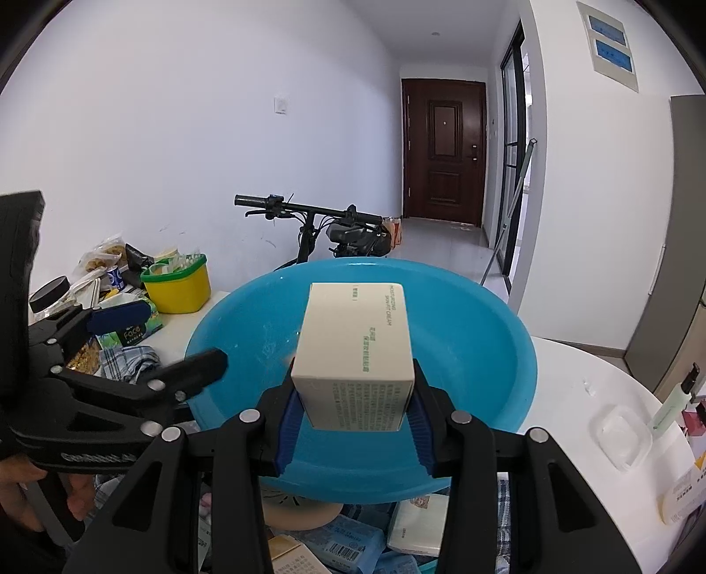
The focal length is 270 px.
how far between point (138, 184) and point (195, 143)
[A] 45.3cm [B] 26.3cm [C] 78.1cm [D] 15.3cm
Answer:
B
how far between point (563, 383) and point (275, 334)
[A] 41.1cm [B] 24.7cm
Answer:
A
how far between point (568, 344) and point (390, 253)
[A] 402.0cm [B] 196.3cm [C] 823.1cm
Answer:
B
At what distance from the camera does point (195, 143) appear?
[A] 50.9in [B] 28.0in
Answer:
B
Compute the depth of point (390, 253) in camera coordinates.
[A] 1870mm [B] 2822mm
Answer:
B
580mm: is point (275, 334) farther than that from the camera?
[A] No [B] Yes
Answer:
A
